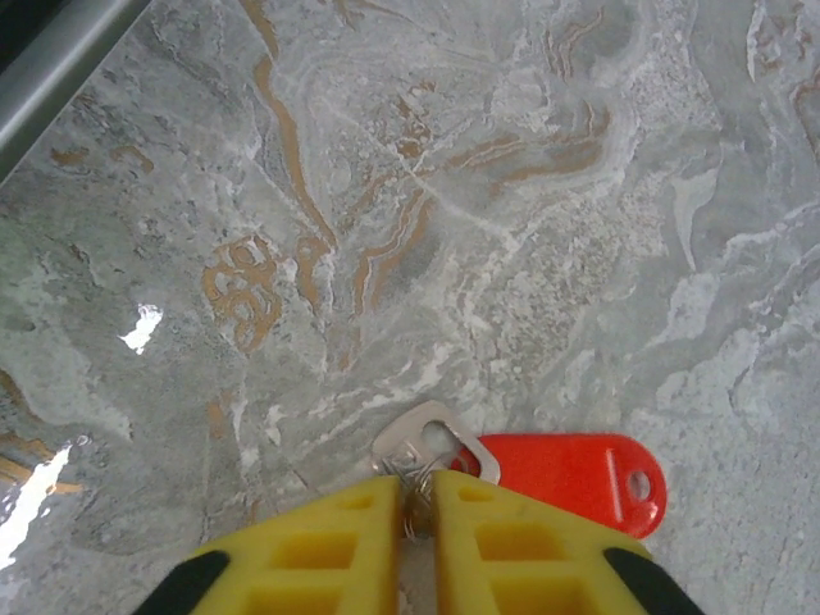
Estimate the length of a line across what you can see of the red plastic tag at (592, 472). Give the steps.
Physical span ≈ 4.2 cm
Edge pixels: (493, 434), (666, 500)
Span in the image = √((666 - 493)² + (500 - 434)²) = 185 px
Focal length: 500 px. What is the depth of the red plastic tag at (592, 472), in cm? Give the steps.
Depth = focal length × physical span / span in the image = 500 × 4.2 / 185 = 11.4 cm
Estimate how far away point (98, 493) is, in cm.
8.8
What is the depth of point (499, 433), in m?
0.109
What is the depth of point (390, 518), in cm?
7.5
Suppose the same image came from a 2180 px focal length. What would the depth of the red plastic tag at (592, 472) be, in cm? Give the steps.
Depth = focal length × physical span / span in the image = 2180 × 4.2 / 185 = 49.5 cm
